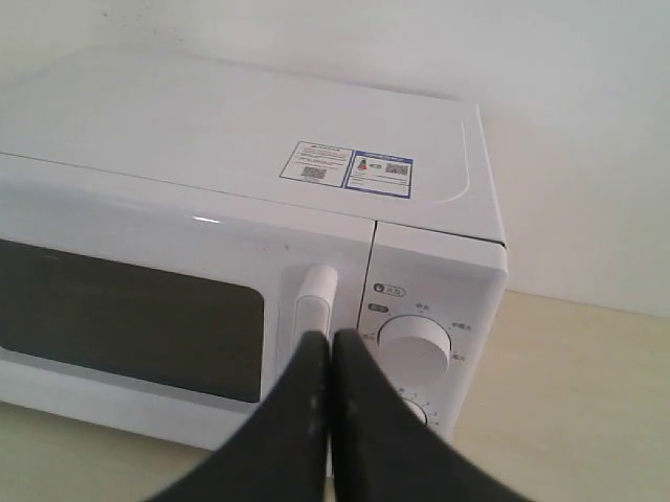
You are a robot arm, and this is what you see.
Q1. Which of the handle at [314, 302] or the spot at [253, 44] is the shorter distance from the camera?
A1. the handle at [314, 302]

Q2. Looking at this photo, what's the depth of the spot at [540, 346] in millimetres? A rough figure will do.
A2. 608 mm

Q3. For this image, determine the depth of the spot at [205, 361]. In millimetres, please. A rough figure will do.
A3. 389 mm

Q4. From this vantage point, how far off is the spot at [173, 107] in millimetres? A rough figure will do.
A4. 447 mm

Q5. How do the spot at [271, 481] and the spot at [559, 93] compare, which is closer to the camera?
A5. the spot at [271, 481]

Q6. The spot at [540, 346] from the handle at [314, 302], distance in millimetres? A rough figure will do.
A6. 419 mm

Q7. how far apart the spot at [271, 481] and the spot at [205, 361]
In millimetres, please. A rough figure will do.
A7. 345 mm

